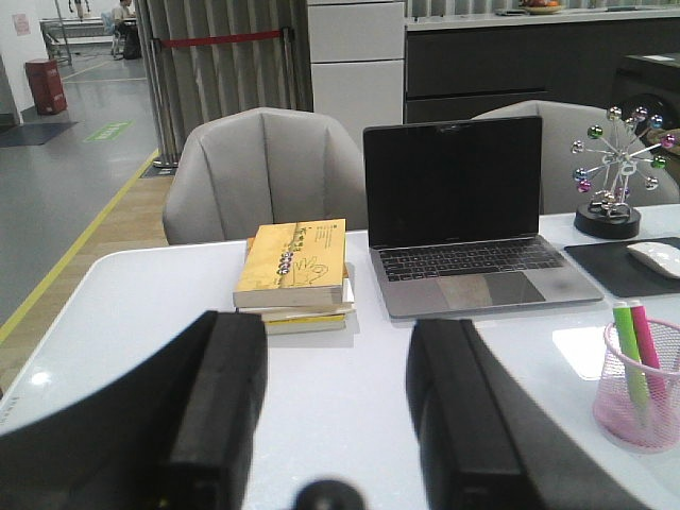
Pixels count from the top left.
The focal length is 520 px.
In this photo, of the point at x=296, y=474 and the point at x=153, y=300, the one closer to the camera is the point at x=296, y=474.
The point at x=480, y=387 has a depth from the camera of 0.090 meters.
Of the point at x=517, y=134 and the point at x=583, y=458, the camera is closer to the point at x=583, y=458.
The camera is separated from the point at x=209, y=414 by 0.084 meters.
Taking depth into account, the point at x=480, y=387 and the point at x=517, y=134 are 0.841 meters apart.
